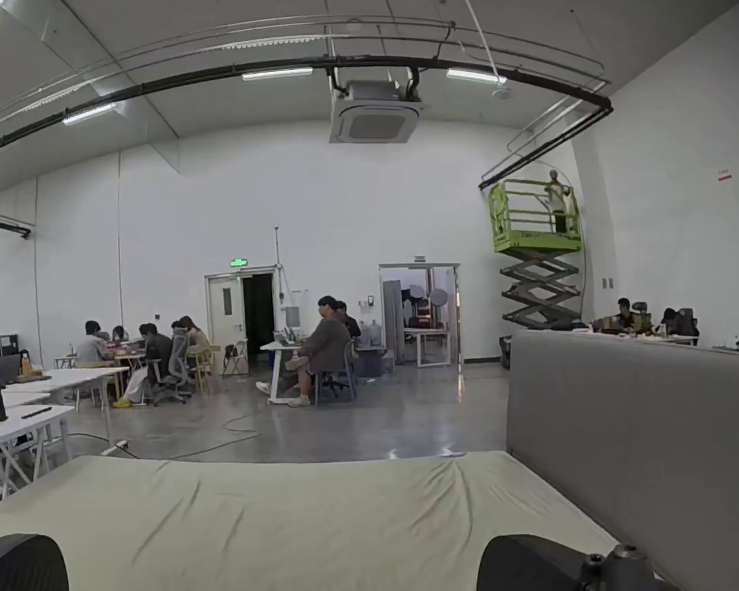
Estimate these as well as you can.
closer one (the surface at (x=235, y=237), the surface at (x=323, y=441)) = the surface at (x=323, y=441)
the surface at (x=297, y=116) camera range = 7.14m
camera proximity the surface at (x=245, y=406) vs the surface at (x=375, y=287) = the surface at (x=245, y=406)
farther of the surface at (x=97, y=100) and the surface at (x=237, y=63) = the surface at (x=237, y=63)
